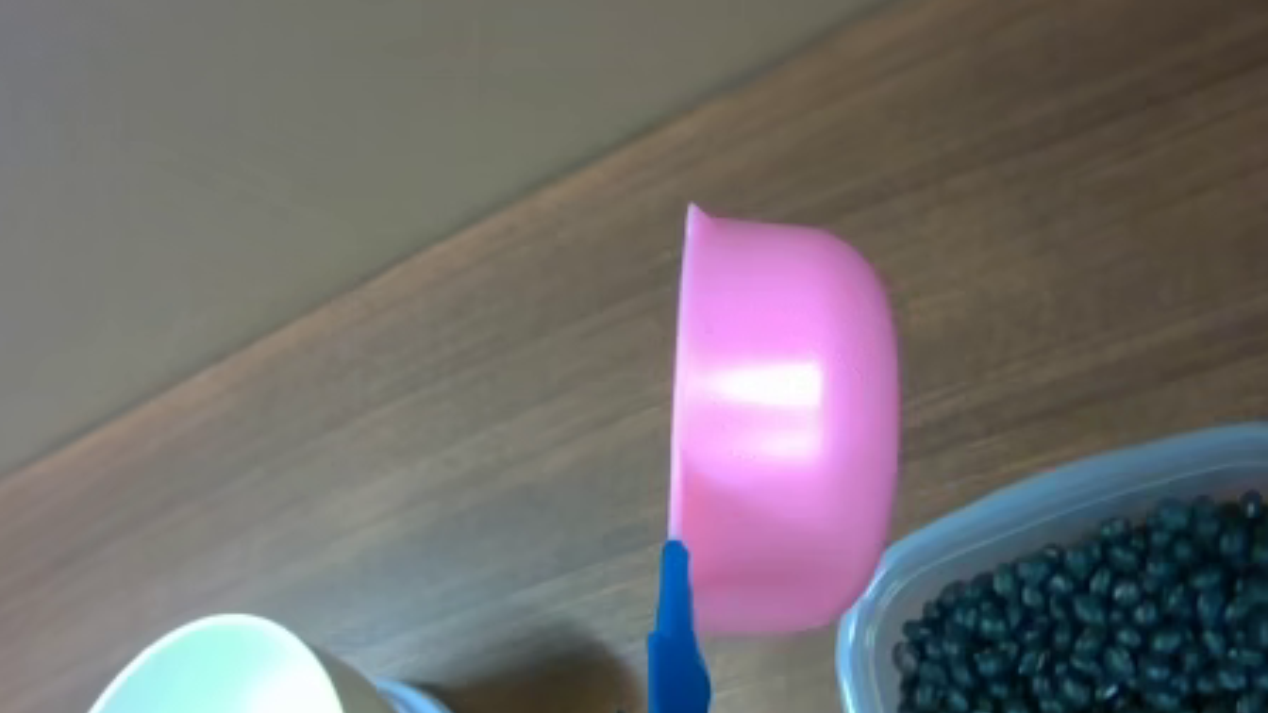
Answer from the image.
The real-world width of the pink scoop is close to 0.032 metres.
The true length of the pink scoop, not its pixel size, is 0.061 metres.
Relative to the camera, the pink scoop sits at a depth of 0.129 metres.
